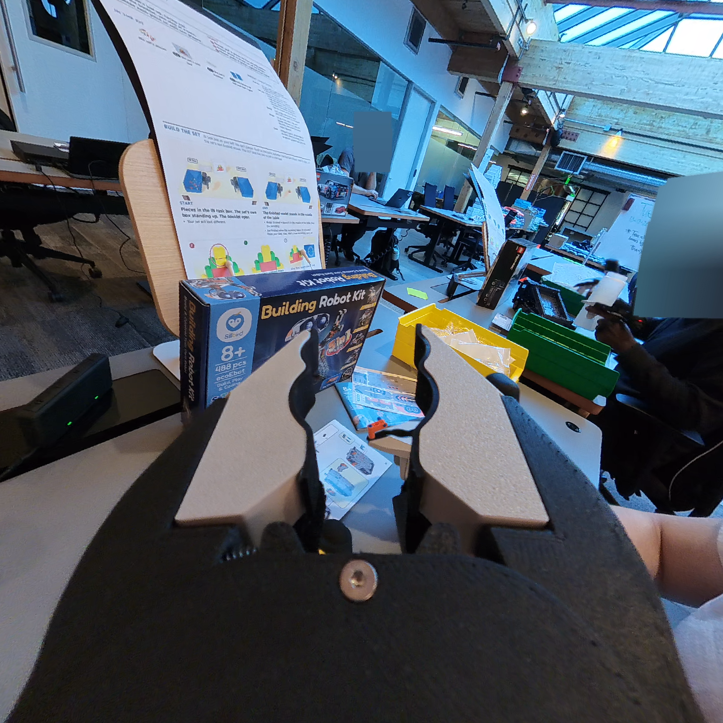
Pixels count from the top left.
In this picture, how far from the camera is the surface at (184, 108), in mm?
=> 373
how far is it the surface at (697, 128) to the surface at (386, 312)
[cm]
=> 725.9
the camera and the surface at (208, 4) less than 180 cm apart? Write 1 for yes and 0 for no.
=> 0
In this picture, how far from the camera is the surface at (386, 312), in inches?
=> 40.2
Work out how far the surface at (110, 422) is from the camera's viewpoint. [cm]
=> 44.2
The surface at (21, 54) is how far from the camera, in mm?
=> 2709
